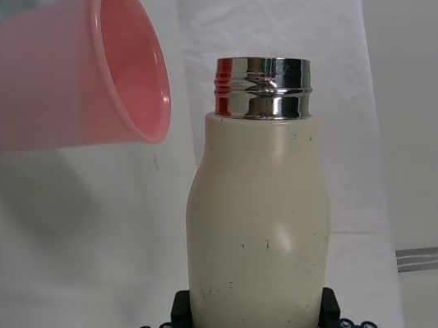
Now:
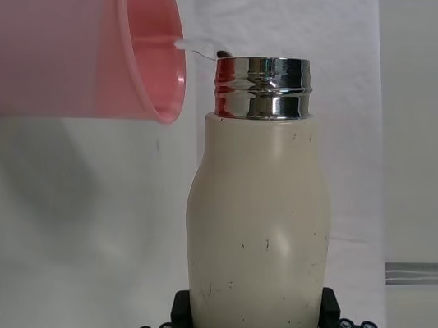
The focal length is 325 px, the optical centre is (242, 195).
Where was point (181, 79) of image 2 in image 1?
[166, 99]
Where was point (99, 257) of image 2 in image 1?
[107, 275]
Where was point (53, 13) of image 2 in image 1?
[35, 55]
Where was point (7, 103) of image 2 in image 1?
[2, 141]
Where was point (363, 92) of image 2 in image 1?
[353, 84]
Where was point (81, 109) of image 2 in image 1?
[72, 139]
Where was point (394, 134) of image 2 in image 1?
[390, 122]
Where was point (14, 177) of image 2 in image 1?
[16, 209]
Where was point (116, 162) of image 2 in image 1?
[114, 182]
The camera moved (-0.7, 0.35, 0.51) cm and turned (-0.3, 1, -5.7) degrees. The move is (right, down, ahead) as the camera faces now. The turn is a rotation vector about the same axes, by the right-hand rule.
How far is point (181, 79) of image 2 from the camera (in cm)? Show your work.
In image 1: (166, 99)
Lens distortion: small
Corrected for the turn = (166, 99) rotated by (0.3, -1, 5.7) degrees = (170, 89)
Disparity in x = 170 - 181 = -11 px
Pixels from centre = 170 - 242 = -72 px
Depth = (focal length * move right - pixels from centre * move ahead) / disparity = (325 * (-0.7) - (-72) * 0.51) / (-11) = (-227.5 - (-36.72)) / (-11) = -190.78 / (-11) = 17.3 cm
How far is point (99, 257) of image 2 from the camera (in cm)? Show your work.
In image 1: (107, 275)
Lens distortion: small
Corrected for the turn = (107, 275) rotated by (0.3, -1, 5.7) degrees = (93, 260)
Disparity in x = 93 - 99 = -6 px, too small to triangulate
Depth ≈ 24.1 cm
